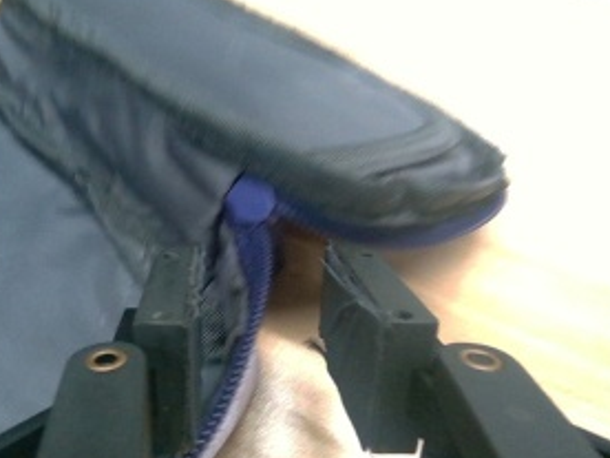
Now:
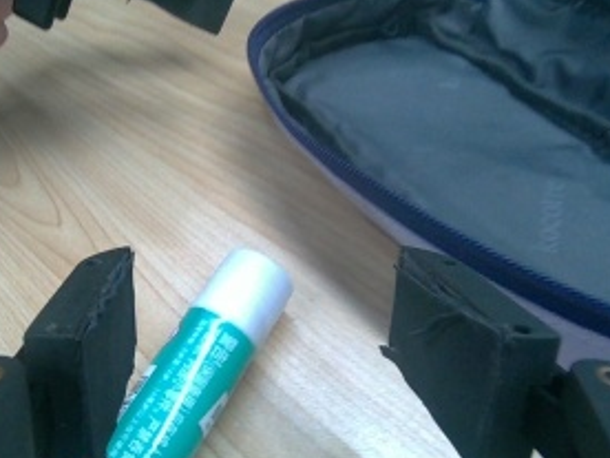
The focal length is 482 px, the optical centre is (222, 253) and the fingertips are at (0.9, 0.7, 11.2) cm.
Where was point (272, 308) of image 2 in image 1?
out of view
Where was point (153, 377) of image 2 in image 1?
out of view
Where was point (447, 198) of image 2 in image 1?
out of view
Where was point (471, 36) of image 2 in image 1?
out of view
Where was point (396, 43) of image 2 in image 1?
out of view
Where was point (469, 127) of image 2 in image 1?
out of view
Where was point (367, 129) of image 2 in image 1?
out of view
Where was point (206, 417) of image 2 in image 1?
out of view
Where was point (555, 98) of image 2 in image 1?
[45, 137]
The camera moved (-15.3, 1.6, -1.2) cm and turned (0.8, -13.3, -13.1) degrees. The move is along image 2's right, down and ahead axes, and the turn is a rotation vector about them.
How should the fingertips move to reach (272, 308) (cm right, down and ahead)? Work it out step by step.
Same point in image 1: out of view, so can't triangulate
Depth ≈ 15.2 cm
Right of the camera = (x − centre x) × depth / focal length = (272 − 222) × 15.2 / 482 = 1.6 cm
Down from the camera = (y − centre y) × depth / focal length = (308 − 253) × 15.2 / 482 = 1.7 cm
From the fingertips = (right, down, depth) − fingertips = (1.6, 1.7, 15.2) − (0.9, 0.7, 11.2) = (0.7, 1.0, 4.0) cm
Between the fingers? no
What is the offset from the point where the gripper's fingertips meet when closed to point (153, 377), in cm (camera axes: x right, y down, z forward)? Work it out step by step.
Same point in image 1: out of view, so can't triangulate
Depth ≈ 13.7 cm
Right of the camera = (x − centre x) × depth / focal length = (153 − 222) × 13.7 / 482 = -2.0 cm
Down from the camera = (y − centre y) × depth / focal length = (377 − 253) × 13.7 / 482 = 3.5 cm
From the fingertips = (right, down, depth) − fingertips = (-2.0, 3.5, 13.7) − (0.9, 0.7, 11.2) = (-2.9, 2.8, 2.5) cm
Between the fingers? no
